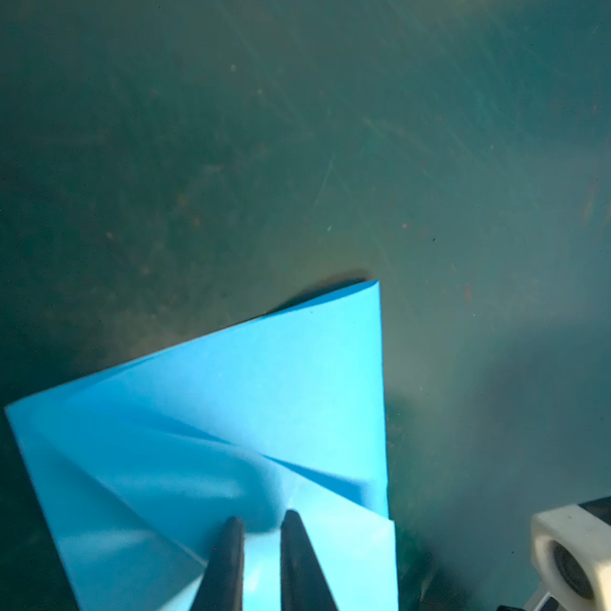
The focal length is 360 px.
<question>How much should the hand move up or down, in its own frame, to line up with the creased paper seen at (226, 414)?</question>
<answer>Go 0.028 m up.</answer>
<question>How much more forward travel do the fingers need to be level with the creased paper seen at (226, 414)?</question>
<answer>Estimated 0.005 m.</answer>
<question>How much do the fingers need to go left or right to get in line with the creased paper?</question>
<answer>For the creased paper: 0.007 m left.</answer>
